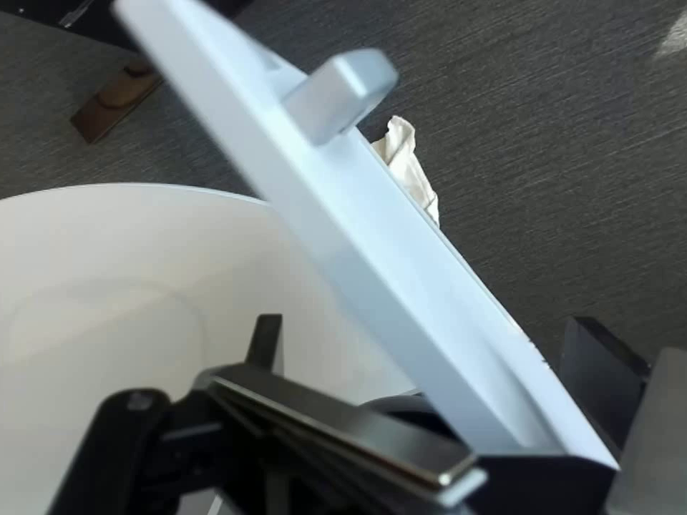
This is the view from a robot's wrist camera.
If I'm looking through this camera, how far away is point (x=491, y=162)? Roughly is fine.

119 centimeters

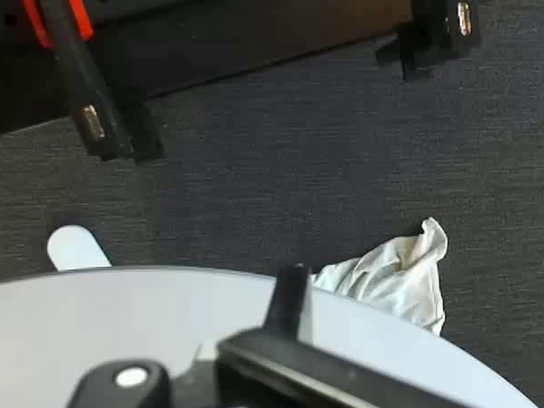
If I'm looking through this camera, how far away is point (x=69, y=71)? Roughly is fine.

41 centimeters

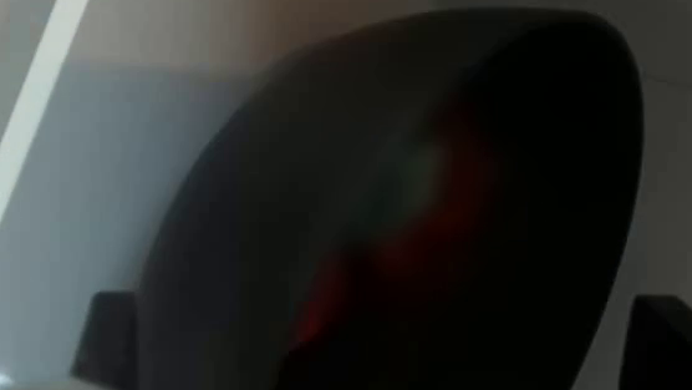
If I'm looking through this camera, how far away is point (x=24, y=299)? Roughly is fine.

20 centimeters

